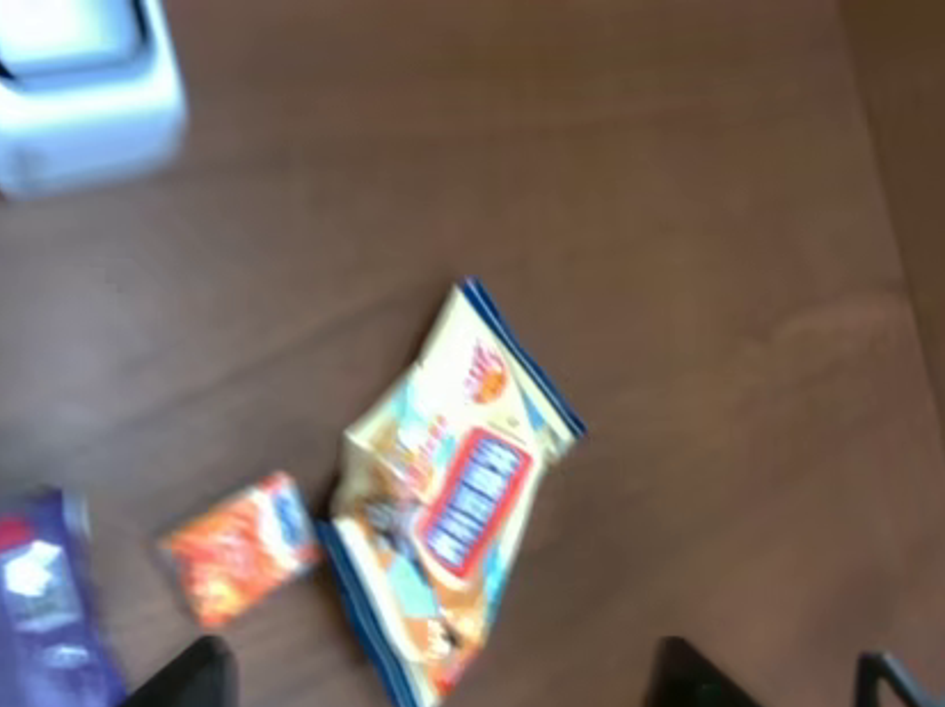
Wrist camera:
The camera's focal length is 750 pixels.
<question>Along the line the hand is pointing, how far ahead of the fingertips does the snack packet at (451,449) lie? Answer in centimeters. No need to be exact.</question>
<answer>32 centimeters</answer>
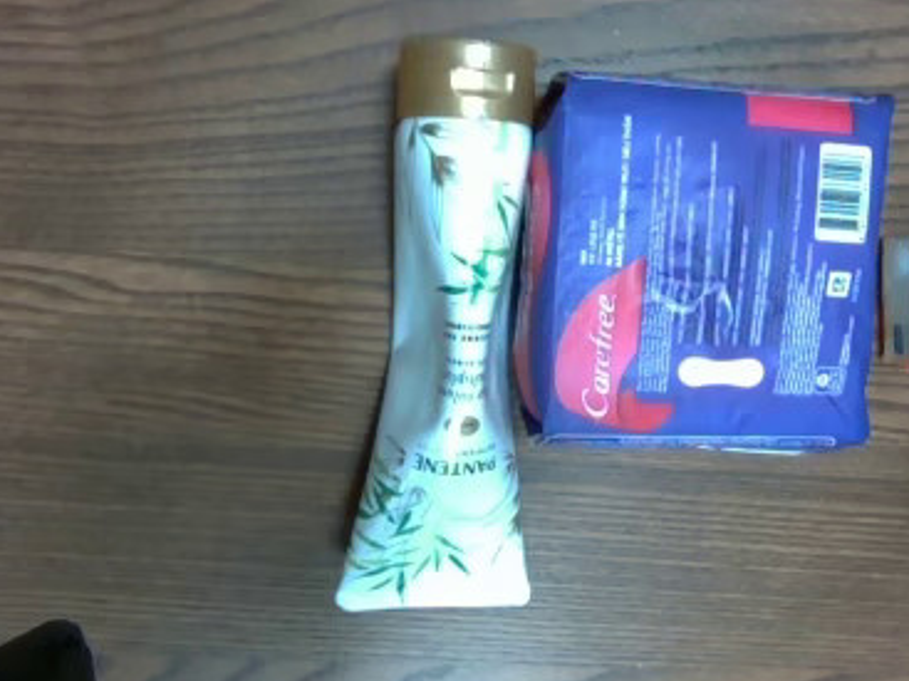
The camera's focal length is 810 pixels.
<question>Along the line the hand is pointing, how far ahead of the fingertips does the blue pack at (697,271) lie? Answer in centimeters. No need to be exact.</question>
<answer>19 centimeters</answer>
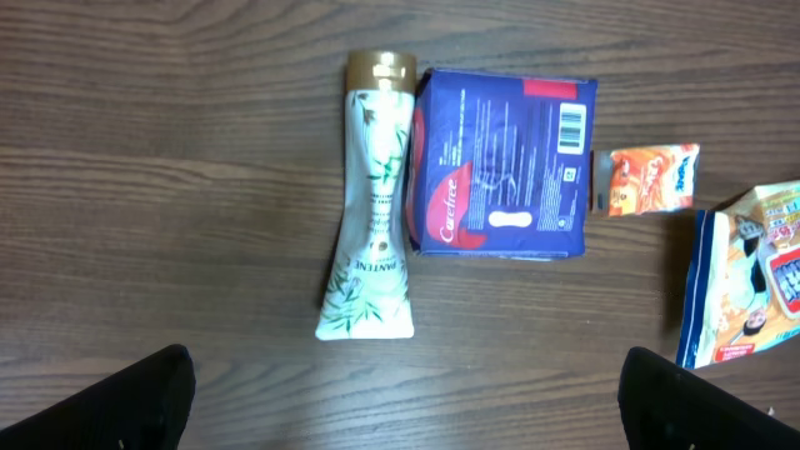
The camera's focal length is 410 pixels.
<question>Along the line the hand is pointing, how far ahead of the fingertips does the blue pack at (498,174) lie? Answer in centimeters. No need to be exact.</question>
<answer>19 centimeters</answer>
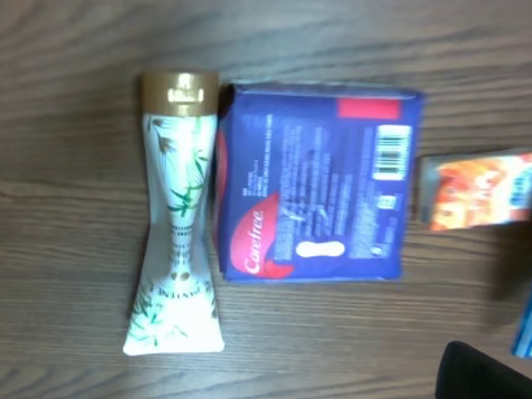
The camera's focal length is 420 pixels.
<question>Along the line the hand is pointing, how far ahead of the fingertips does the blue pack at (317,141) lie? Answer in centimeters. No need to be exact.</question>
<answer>17 centimeters</answer>
